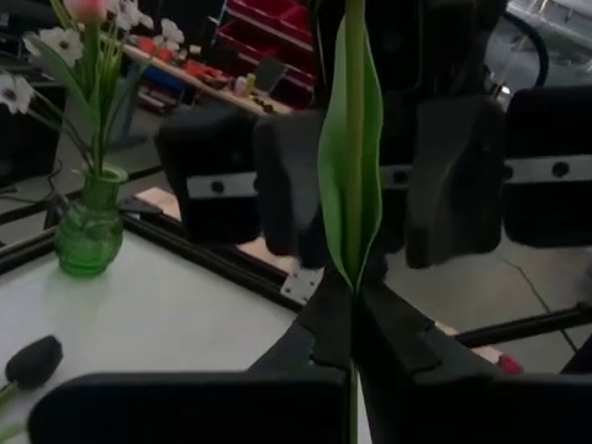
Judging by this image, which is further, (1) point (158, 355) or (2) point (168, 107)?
(2) point (168, 107)

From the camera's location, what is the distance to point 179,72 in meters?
2.67

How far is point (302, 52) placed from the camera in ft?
12.79

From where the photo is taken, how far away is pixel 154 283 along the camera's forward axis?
54.6 centimetres

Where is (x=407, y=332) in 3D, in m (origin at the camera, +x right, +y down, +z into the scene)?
(0.020, 0.020, 0.071)

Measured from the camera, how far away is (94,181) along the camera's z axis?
45.9cm

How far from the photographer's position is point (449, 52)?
0.17 m

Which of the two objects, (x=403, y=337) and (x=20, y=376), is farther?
(x=20, y=376)

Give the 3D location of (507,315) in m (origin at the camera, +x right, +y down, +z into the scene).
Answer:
(1.771, 0.779, 3.218)

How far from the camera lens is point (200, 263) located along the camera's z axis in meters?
0.62

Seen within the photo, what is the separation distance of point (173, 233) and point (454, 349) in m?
0.63

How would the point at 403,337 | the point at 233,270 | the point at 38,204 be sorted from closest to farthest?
the point at 403,337
the point at 233,270
the point at 38,204

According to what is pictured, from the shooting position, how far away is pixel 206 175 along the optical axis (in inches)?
7.13

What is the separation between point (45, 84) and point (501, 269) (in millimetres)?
4373

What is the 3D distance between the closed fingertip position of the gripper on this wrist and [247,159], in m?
0.09

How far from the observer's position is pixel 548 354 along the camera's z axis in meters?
2.95

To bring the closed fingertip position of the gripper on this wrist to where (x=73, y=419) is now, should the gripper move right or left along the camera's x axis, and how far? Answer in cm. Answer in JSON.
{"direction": "left", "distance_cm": 3.7}

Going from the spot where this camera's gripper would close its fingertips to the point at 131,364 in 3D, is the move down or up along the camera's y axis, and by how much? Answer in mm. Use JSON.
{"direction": "down", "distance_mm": 126}

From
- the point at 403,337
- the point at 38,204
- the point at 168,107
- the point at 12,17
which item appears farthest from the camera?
the point at 168,107

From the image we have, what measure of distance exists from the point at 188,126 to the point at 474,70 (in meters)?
0.13

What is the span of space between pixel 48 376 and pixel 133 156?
3.11m

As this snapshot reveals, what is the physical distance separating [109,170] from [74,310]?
161 mm

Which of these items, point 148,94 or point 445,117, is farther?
point 148,94

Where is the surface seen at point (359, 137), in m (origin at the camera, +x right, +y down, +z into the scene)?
(0.016, -0.021, 0.100)

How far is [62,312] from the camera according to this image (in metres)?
0.44

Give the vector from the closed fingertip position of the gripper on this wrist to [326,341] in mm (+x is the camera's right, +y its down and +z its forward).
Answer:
(-11, 0, -41)

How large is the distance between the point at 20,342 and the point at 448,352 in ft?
1.47
